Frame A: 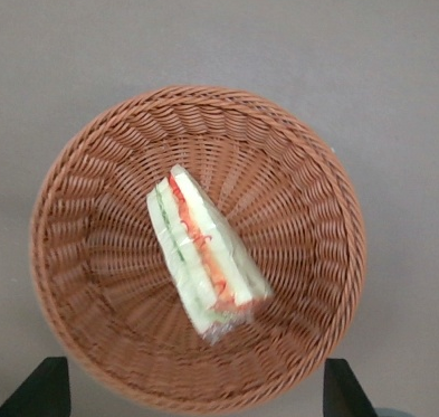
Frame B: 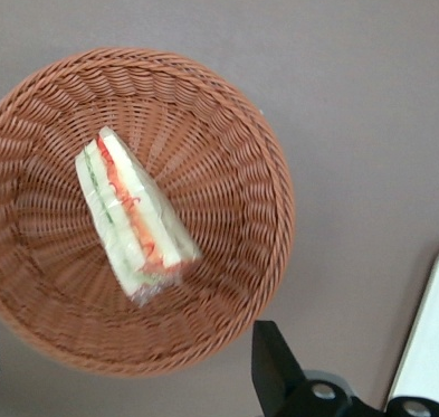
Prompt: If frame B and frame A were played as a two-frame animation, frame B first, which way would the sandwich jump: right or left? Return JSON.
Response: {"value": "right"}

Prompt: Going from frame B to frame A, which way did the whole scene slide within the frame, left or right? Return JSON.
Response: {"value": "right"}

